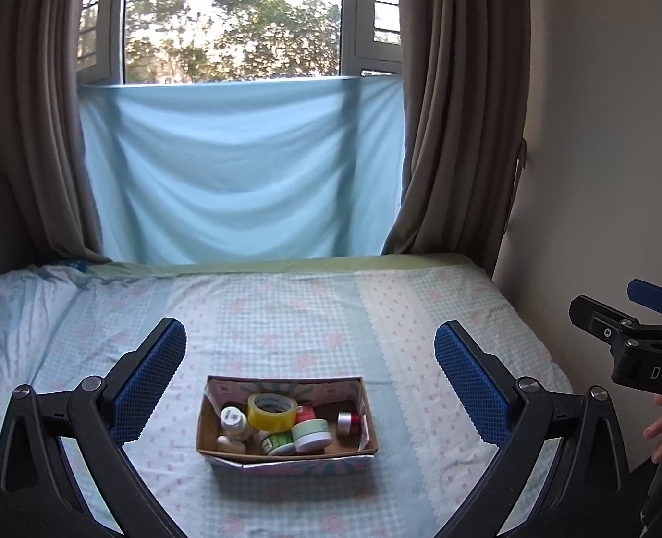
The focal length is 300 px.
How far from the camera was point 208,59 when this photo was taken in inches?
31.18

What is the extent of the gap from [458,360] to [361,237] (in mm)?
1203

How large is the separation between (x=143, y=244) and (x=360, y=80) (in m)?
1.126

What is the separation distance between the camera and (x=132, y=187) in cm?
96.6

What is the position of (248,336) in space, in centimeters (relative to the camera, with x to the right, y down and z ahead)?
(-21.5, 18.3, 75.1)

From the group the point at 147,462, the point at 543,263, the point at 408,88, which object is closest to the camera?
the point at 147,462

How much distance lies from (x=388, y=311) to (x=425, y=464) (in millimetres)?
462

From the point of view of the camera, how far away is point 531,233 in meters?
0.938

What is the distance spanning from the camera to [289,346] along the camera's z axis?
741 millimetres

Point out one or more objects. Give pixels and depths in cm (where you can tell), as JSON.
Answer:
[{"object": "pale green jar", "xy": [310, 434], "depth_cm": 45.7}, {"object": "white bottle", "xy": [235, 422], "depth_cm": 45.7}, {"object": "bed", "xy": [408, 327], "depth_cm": 81.1}, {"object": "yellow tape roll", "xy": [271, 410]}, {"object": "red-and-silver jar", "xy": [348, 422], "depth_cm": 53.3}, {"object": "green-labelled jar", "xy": [277, 443], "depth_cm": 47.2}]

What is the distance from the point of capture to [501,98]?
2.632 feet

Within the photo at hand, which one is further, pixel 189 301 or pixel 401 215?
pixel 401 215

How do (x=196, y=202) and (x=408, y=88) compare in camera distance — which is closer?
(x=408, y=88)

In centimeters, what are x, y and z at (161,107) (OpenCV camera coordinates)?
(-60.8, -57.0, 82.0)

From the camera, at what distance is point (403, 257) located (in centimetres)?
108.0

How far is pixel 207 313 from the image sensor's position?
0.800 metres

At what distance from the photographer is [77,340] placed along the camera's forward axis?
0.620 metres

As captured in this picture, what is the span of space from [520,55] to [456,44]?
0.302 metres
